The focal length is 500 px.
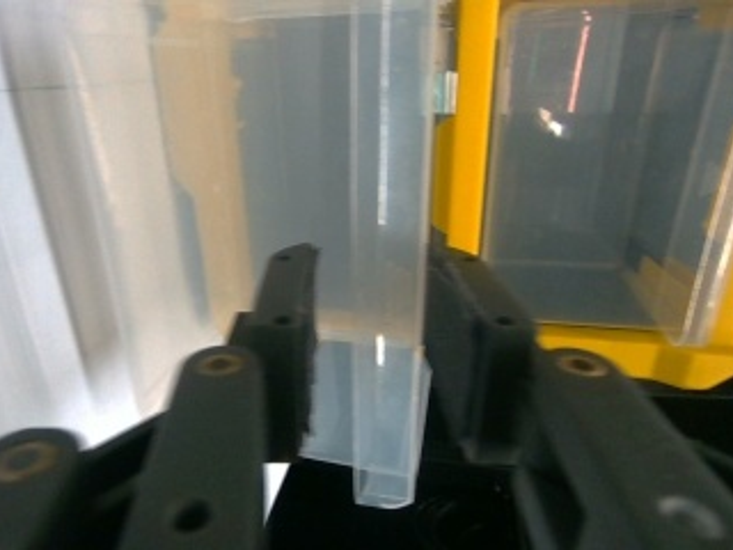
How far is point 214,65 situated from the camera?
17.6 cm

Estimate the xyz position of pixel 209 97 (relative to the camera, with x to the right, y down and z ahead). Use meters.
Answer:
(-0.058, -0.066, 0.180)

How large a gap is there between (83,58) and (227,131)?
0.06 m

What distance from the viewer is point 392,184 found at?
95 millimetres

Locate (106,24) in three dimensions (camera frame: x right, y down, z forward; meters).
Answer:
(-0.082, -0.080, 0.151)

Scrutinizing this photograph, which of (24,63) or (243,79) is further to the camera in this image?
(243,79)

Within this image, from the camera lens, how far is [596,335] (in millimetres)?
197

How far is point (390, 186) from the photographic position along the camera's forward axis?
95 millimetres

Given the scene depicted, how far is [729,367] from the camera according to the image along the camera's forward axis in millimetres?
189

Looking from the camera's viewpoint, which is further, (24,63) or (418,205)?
(24,63)

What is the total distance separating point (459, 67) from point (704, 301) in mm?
118

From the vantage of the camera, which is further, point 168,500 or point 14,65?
point 14,65

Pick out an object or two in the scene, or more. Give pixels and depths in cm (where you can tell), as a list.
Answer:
- organizer (466, 127): 17.2 cm
- clear drawer (351, 230)

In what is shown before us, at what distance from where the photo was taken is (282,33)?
0.17 meters

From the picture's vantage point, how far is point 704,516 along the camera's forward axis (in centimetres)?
4.9

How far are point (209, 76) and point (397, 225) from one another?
11.9 cm

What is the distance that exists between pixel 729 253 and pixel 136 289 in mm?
206

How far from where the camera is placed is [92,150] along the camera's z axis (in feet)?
0.49
